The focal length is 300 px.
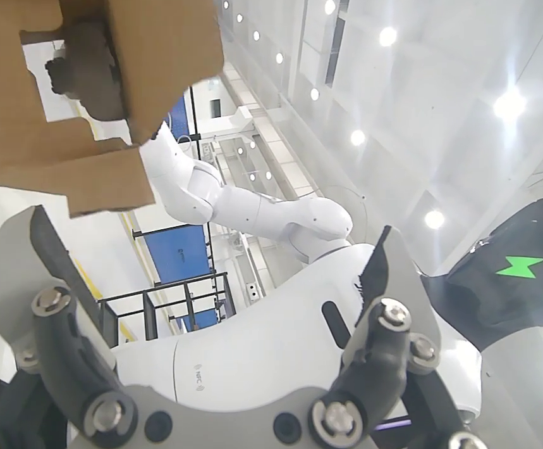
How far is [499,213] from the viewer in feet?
12.422

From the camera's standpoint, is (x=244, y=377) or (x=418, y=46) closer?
(x=244, y=377)

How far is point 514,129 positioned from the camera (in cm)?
344.8

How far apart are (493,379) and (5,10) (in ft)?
16.256

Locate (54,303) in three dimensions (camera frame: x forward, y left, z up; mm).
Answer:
(71, 56, -21)

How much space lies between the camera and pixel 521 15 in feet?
10.044

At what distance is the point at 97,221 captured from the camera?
2.633m

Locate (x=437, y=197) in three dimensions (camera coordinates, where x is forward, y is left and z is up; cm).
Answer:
(429.4, -219.1, 36.3)

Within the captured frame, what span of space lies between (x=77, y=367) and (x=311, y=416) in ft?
0.168

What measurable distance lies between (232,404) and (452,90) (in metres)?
4.504

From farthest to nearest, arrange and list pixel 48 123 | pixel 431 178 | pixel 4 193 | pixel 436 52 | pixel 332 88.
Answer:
1. pixel 332 88
2. pixel 431 178
3. pixel 436 52
4. pixel 4 193
5. pixel 48 123

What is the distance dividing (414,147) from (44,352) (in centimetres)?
498.9

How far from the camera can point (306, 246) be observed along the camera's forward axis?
63.4 cm

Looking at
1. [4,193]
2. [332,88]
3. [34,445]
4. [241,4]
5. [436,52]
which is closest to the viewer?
[34,445]

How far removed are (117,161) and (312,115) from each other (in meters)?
6.326

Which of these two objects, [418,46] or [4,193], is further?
[418,46]

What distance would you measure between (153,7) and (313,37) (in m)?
6.309

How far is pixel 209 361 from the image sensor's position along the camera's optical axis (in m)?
0.470

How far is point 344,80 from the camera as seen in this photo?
5156 mm

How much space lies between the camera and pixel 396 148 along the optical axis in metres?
4.619

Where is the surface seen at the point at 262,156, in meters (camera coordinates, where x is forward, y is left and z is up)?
(6.916, 0.218, 1.541)

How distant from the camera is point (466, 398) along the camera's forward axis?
0.417m

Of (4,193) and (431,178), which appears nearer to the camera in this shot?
(4,193)
